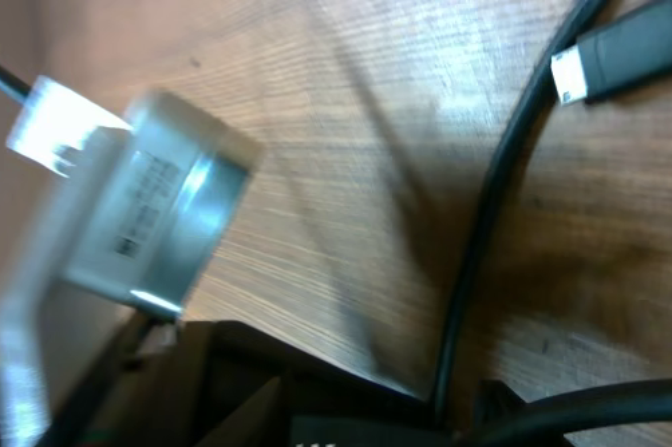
**Question:** Sideways and up-down adjustment to point the claw at the blurred silver-grey block located at <151, 201> (centimeters)? Reply in plain English.
**Answer:** The offset is 4.8 cm left and 4.2 cm up.

**Question:** fingers to the black plug located at <635, 54> how far
Give it in centimeters. Reply in plain English.
**Answer:** Something like 9.0 cm.

**Question:** How far forward is the blurred silver-grey block located at <151, 201>, measured from the fingertips along where the gripper points (centimeters)? Reply in plain English.
**Answer:** That'd be 1.1 cm.

